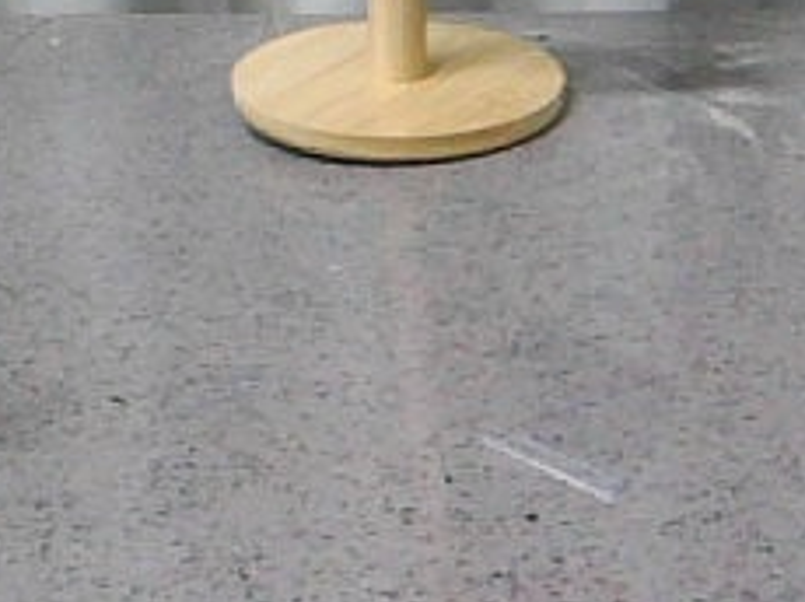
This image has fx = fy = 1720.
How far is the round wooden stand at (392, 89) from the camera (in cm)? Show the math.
Real span ≈ 12.4 cm
Endpoints: (232, 89), (565, 89)
Span in the image = 565 - 232 = 333 px
Depth = focal length × real span / span in the image = 1720 × 12.4 / 333 = 64.0 cm
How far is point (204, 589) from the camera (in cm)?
38.4
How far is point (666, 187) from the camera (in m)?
0.592
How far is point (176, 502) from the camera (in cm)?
41.6
